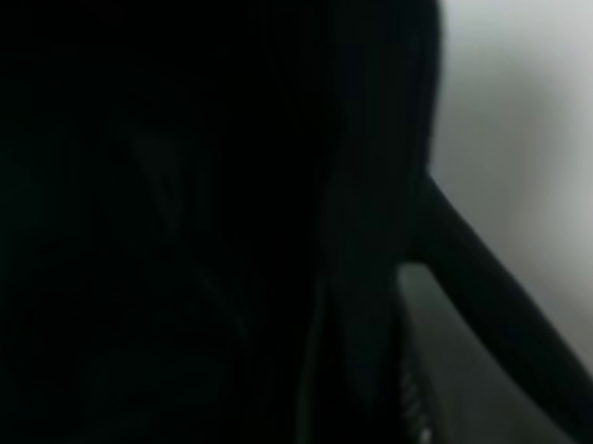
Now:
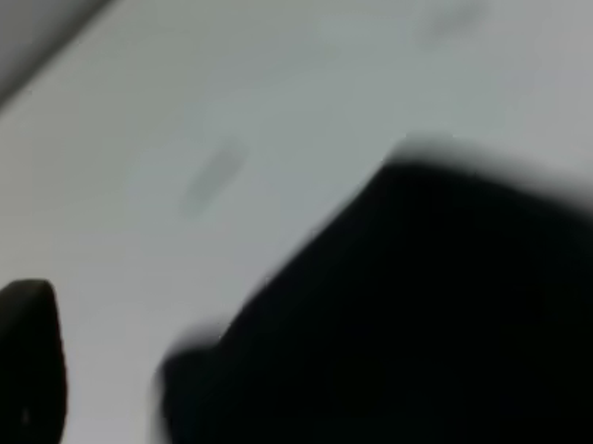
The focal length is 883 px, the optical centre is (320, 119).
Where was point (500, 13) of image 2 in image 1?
out of view
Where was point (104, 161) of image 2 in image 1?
out of view
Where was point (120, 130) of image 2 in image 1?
out of view
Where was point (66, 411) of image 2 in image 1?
on the gripper
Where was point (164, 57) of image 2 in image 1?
out of view
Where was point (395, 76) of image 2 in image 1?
out of view
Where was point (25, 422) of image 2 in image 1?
on the gripper
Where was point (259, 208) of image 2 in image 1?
out of view
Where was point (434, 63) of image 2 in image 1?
out of view
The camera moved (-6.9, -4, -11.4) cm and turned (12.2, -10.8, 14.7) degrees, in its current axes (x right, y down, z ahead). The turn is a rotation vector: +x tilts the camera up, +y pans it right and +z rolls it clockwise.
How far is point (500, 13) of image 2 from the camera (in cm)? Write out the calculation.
Match in image 1: out of view, so can't triangulate
Depth by eye ≈ 40.2 cm
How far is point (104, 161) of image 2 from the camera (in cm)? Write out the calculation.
Match in image 1: out of view, so can't triangulate
Depth by eye ≈ 39.6 cm
